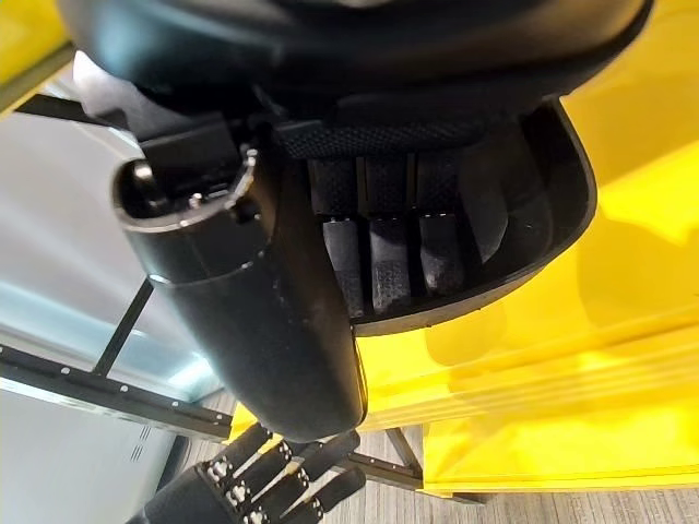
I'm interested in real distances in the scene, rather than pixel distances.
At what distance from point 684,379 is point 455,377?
0.340 ft

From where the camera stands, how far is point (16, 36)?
0.127 metres

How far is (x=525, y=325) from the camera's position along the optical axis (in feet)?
0.622

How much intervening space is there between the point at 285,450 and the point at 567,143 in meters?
0.239

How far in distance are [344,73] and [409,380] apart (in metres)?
0.214

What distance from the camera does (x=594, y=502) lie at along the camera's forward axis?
0.648 meters

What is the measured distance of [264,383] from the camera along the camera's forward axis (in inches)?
2.75

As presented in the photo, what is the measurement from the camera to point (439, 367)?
0.717 feet

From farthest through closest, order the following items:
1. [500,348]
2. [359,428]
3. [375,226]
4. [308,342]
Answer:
1. [359,428]
2. [500,348]
3. [375,226]
4. [308,342]

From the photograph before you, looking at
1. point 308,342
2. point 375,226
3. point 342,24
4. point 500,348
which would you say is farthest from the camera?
point 500,348

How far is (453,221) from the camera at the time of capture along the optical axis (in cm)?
10.7

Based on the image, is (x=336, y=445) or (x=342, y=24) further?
(x=336, y=445)

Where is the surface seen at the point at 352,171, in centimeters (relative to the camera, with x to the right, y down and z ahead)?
(0.1, -3.0, 10.1)

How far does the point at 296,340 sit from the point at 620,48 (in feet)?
0.248

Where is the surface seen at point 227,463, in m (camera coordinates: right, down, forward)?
(-0.083, 0.132, 0.228)

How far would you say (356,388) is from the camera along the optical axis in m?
0.083

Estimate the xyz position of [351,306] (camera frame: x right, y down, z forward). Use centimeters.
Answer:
(0.1, 1.1, 10.7)

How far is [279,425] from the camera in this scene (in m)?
0.079

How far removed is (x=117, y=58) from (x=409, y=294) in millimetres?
88

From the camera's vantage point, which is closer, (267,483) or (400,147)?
(400,147)

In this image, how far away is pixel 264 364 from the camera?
0.067 meters

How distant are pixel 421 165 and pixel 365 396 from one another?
0.070 meters
